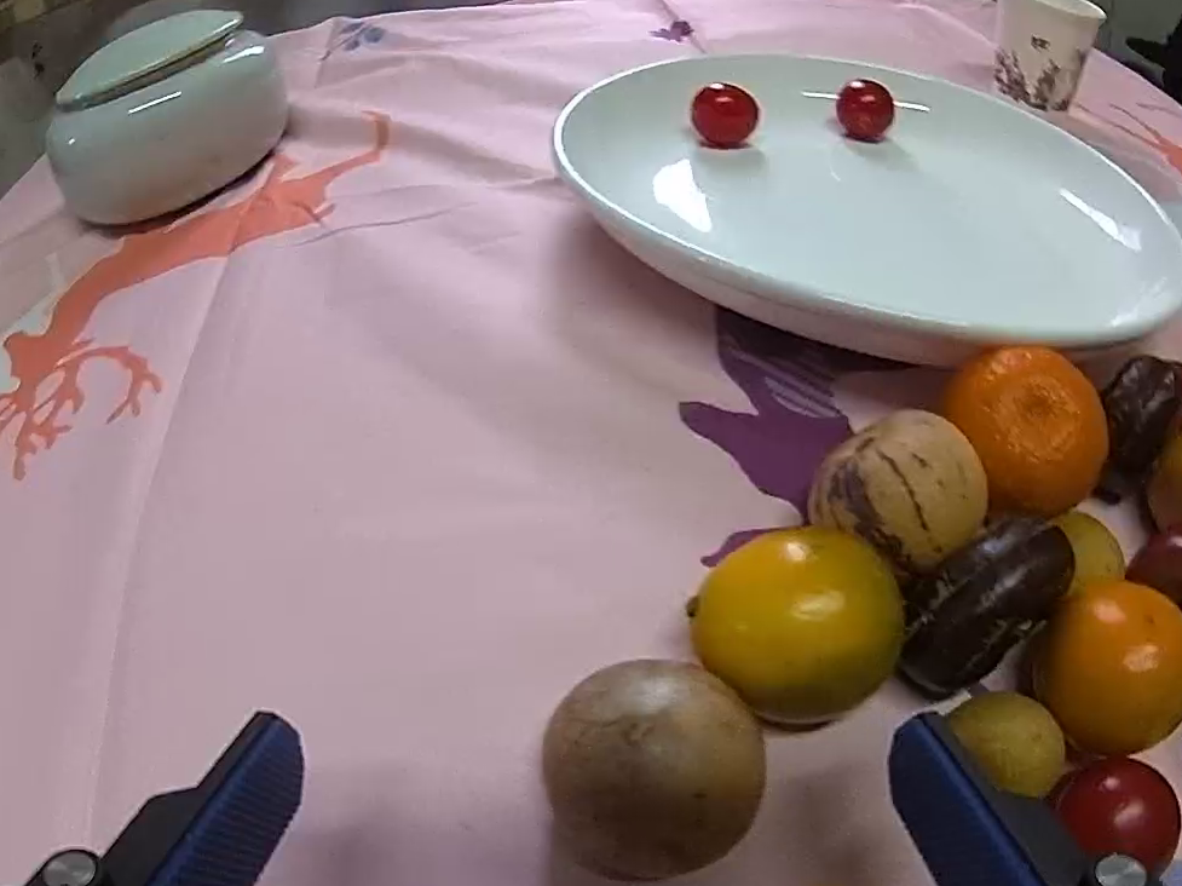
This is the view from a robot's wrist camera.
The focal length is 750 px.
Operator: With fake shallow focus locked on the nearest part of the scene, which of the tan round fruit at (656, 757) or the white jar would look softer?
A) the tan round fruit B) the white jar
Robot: B) the white jar
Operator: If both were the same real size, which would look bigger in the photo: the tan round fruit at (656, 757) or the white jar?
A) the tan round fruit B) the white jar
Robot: A) the tan round fruit
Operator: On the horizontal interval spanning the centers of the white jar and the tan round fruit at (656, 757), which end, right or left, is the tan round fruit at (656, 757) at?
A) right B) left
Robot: A) right
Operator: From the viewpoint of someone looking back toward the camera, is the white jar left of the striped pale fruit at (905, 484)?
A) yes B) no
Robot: B) no
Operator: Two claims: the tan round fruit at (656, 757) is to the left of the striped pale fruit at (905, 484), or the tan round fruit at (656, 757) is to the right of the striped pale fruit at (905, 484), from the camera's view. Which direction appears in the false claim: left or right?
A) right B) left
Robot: A) right
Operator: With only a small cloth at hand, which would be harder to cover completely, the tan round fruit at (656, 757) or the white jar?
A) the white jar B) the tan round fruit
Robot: A) the white jar
